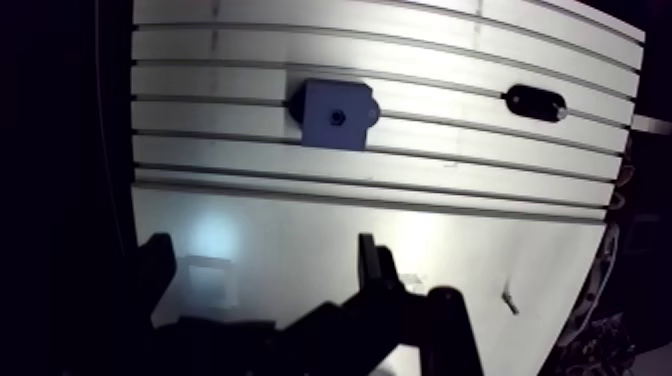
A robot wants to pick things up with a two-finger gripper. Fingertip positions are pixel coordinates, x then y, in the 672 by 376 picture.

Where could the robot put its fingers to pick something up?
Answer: [[542, 125], [549, 85]]

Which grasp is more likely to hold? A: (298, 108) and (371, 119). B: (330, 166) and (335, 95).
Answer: A

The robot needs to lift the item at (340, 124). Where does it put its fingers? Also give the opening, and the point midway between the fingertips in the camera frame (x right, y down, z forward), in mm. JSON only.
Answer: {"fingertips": [[298, 109], [372, 116]], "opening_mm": 90, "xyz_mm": [4, -103, 454]}

